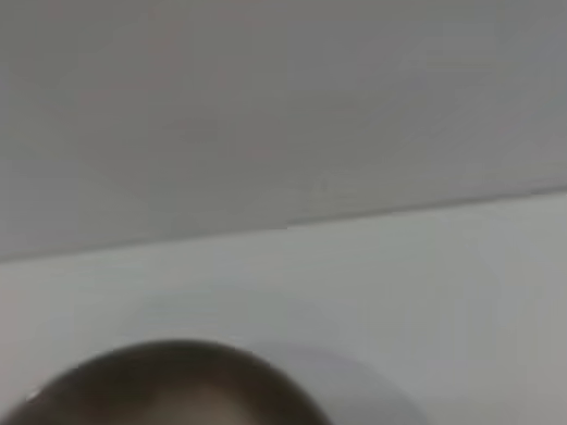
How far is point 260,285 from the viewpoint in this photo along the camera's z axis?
1.446 feet

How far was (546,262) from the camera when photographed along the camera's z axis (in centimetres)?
39.3

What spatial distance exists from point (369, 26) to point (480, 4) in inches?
2.04

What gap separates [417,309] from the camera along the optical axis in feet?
1.310

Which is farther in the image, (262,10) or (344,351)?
(344,351)

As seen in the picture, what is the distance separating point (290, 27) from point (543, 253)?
20.6 centimetres

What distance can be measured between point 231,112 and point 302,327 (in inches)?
5.61

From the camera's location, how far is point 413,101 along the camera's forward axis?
0.357 m

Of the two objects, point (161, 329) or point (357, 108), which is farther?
point (161, 329)

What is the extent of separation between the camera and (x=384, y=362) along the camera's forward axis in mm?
385

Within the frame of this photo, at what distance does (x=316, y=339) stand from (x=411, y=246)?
0.087m

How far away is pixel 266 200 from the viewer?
432mm

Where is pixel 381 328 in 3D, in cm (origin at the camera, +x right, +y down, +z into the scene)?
(5.9, 7.1, 39.8)

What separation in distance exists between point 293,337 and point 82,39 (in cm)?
21.1

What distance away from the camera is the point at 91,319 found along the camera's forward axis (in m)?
0.463

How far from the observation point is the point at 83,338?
455 mm

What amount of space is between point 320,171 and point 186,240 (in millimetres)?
125

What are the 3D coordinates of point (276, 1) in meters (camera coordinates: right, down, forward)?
(-0.003, -0.099, 0.310)

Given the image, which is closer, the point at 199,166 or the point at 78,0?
the point at 78,0

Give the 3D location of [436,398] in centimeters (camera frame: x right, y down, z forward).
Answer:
(8.5, 10.3, 36.4)

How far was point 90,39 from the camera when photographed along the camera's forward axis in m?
0.333
